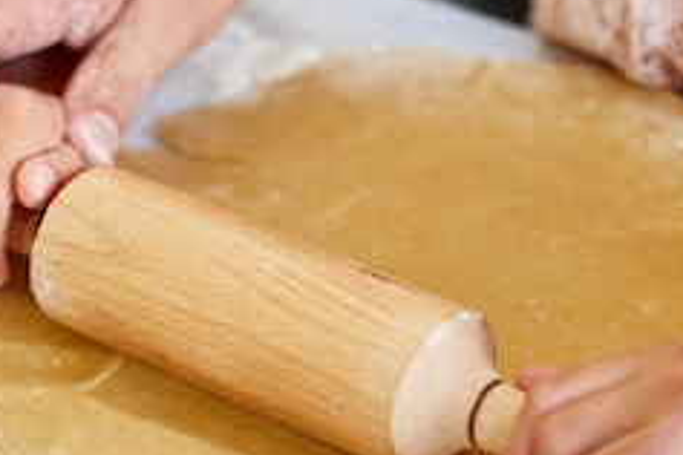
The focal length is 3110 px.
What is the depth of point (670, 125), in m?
1.331
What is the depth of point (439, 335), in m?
1.108
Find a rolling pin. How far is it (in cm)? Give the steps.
Pixel: (269, 323)
Edges: (15, 220), (511, 421)
Apparent size = sqrt((511 - 15)**2 + (421 - 220)**2) = 535 px
Real size ~ 19.6 cm
Distance from the camera = focal length * real size / apparent size = 3110 * 19.6 / 535 = 113.9 cm
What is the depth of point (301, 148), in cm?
133.1
